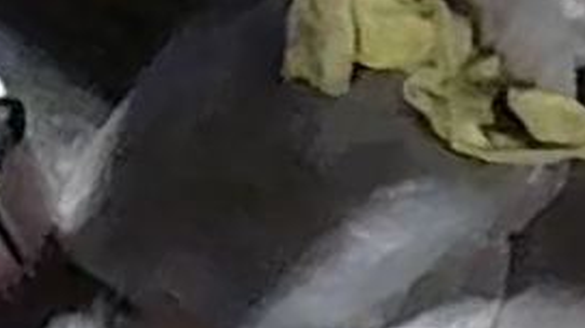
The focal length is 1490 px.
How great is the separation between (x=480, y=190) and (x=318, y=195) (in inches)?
3.50

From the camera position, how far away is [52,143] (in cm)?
87.1

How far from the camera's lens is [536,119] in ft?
2.526

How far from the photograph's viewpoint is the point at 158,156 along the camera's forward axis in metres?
0.801

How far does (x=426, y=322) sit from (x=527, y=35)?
0.162m

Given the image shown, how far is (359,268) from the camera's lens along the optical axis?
30.51 inches

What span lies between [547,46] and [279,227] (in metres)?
0.170

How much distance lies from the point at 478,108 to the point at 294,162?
11.0cm

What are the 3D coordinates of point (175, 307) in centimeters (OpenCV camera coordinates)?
(-6.3, 7.7, 80.5)

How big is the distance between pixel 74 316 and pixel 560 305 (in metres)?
0.270

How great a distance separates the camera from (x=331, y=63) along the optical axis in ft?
2.654

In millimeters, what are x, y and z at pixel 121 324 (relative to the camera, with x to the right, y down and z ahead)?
(-93, 87, 813)

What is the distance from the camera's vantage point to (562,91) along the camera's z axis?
756 mm

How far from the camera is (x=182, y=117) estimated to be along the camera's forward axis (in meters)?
0.802

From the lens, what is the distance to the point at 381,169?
2.621 ft

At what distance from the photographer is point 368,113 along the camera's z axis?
806 mm

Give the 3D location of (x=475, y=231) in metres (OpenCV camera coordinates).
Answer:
(0.095, 0.035, 0.770)
